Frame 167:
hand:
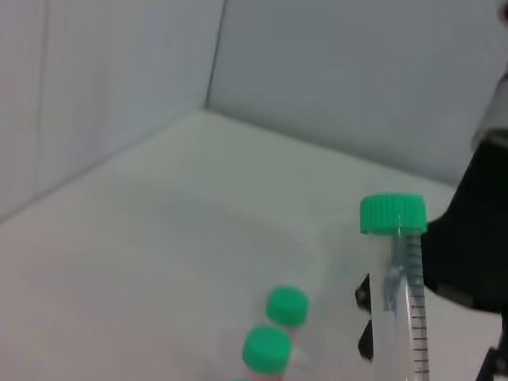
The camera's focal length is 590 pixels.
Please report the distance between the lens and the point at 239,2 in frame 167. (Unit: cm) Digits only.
79.7

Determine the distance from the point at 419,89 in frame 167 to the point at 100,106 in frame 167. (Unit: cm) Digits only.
40.9

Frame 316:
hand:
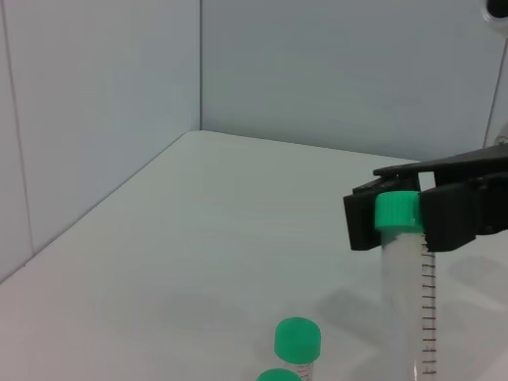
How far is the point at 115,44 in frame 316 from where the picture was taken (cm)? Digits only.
58.9

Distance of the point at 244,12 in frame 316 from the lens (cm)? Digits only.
76.3

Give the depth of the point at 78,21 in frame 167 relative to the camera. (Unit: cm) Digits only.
51.1

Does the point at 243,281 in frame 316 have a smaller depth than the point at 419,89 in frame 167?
yes

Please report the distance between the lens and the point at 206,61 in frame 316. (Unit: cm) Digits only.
80.5

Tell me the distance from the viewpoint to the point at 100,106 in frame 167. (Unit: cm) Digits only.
59.7

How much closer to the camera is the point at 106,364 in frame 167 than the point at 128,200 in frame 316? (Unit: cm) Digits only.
23.7

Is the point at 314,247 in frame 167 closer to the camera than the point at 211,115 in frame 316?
yes

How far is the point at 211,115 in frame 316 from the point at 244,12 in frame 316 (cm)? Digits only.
15.1

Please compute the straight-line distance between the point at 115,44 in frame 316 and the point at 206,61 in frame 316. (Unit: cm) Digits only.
23.0

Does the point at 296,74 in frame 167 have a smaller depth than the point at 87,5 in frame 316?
no

